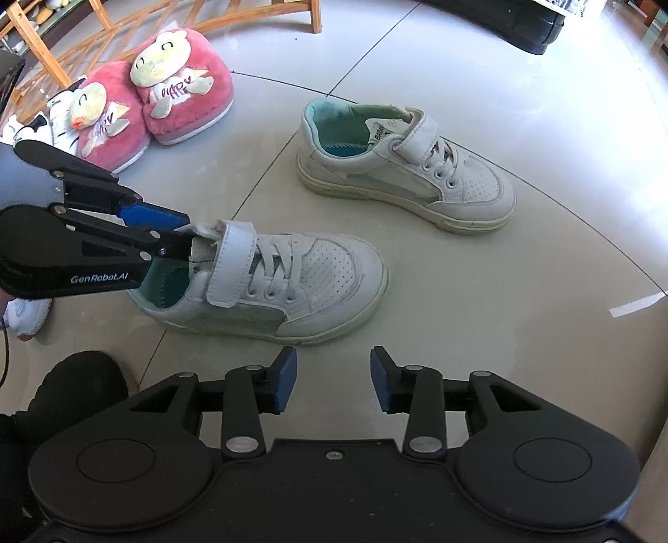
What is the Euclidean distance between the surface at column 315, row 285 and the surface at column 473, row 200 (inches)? Just about 5.3 inches.
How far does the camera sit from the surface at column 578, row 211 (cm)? 25.1 centimeters or so.
